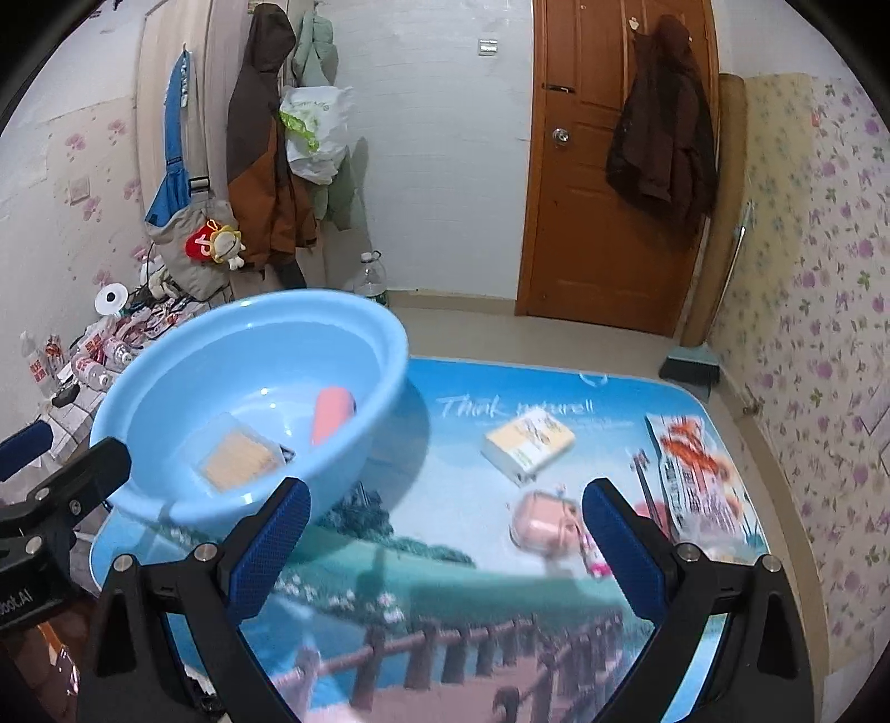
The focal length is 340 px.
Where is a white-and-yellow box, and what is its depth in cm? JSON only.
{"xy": [526, 442], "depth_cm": 25.1}
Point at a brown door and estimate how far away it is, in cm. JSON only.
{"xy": [578, 208], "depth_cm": 127.2}
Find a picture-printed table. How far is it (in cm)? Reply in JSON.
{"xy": [445, 584], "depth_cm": 18.1}
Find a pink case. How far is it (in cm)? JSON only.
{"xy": [545, 526], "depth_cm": 19.1}
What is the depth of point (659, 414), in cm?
30.9
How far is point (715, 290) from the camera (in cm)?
113.7
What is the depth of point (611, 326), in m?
1.584
